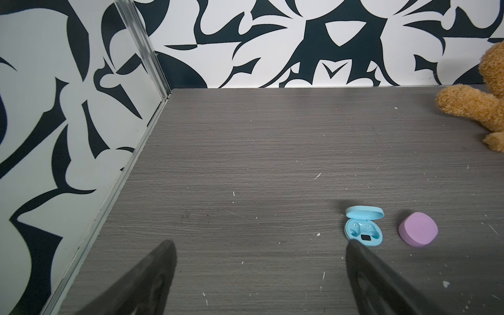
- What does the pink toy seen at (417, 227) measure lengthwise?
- 6.0 centimetres
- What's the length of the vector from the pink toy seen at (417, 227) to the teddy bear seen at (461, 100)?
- 38.7 centimetres
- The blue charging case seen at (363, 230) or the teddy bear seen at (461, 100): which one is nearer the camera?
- the blue charging case
